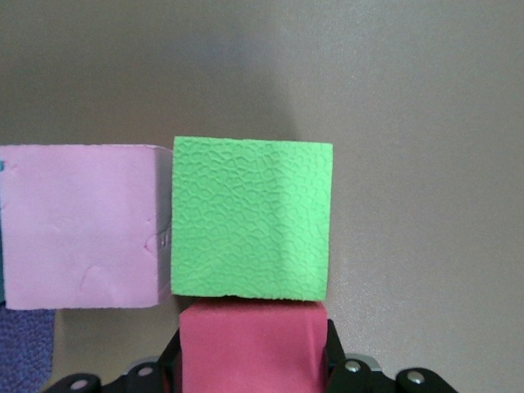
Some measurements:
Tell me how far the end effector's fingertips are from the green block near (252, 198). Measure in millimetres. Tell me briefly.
Estimated at 73 mm.

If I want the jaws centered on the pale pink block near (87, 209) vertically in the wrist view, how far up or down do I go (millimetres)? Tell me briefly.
I'd say 64 mm up.

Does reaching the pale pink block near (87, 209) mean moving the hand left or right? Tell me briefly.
The answer is left.

